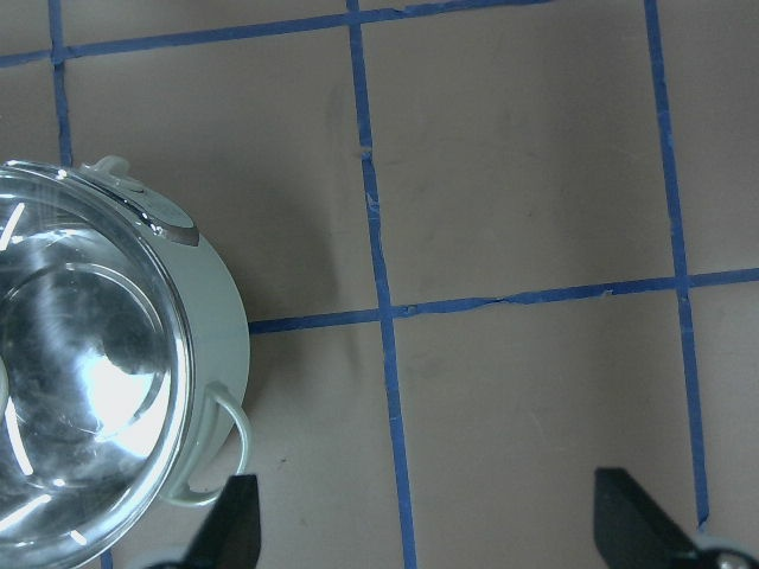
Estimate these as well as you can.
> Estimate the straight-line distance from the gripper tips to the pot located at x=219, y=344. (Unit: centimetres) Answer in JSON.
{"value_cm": 22.3}
